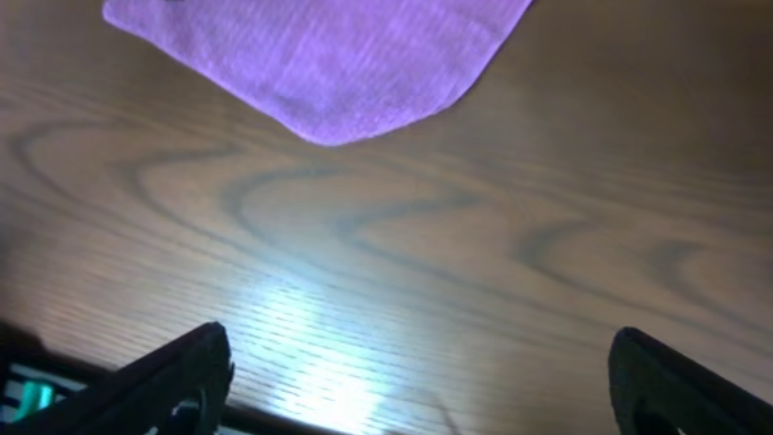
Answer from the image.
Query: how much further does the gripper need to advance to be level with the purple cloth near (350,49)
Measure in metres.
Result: ~0.279 m
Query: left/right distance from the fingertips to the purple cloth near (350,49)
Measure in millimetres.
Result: left 53 mm
